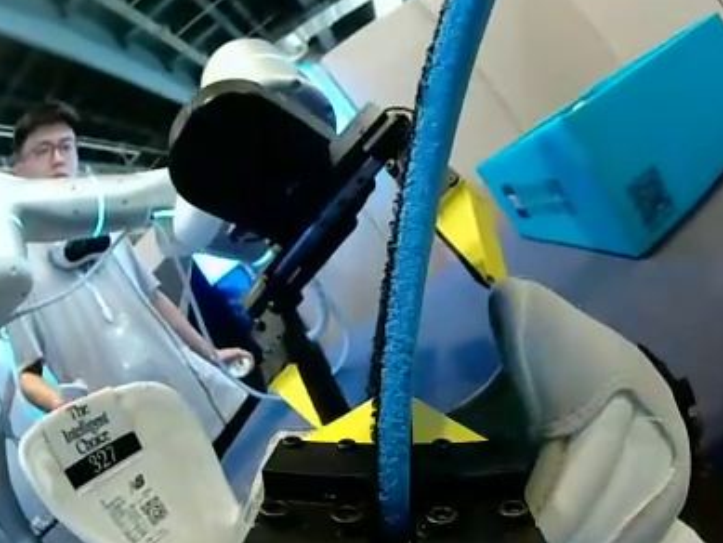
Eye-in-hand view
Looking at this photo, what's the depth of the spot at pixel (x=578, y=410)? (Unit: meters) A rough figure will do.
Approx. 0.08 m
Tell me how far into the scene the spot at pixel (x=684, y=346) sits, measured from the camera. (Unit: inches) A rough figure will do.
Approx. 6 in
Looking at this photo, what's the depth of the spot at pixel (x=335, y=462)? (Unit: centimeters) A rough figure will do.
Approx. 7 cm
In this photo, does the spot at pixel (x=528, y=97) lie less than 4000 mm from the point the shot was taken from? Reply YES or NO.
YES
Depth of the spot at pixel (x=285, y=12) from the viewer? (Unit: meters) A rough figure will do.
Approx. 4.82 m
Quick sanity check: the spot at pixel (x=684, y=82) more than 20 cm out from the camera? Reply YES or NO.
YES
